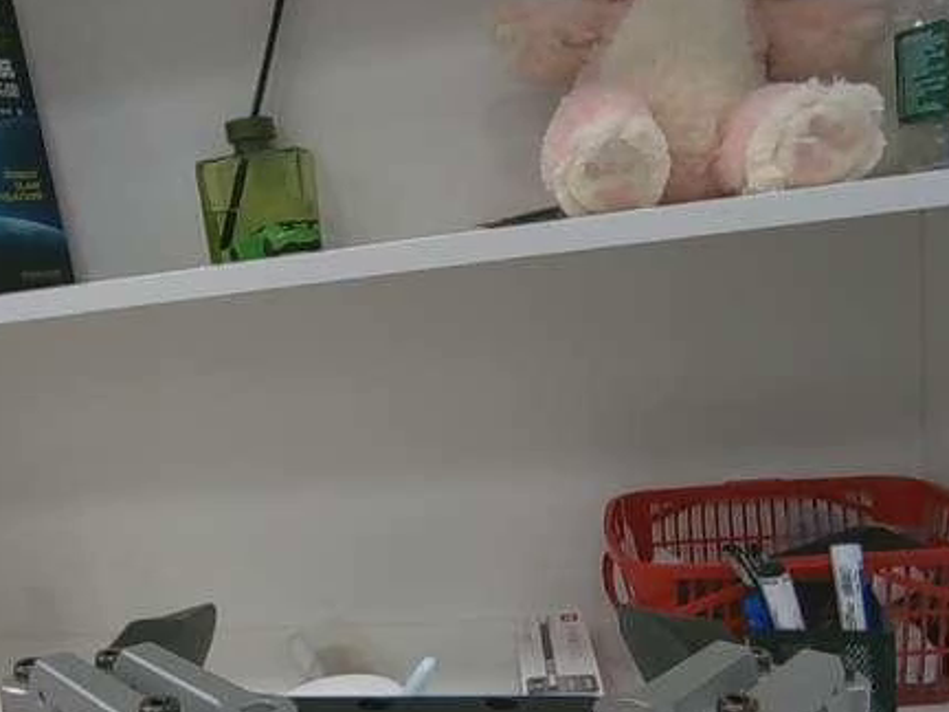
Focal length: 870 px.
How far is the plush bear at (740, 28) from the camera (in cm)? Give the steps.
Real size ≈ 23.0 cm
Opposite edges: (514, 57), (882, 11)
Size in pixels = √((882 − 514)² + (57 − 11)²) = 371 px
Depth = focal length × real size / size in pixels = 870 × 23.0 / 371 = 53.9 cm
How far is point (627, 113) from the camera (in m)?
0.490
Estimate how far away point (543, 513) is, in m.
0.759
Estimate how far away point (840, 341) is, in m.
0.686
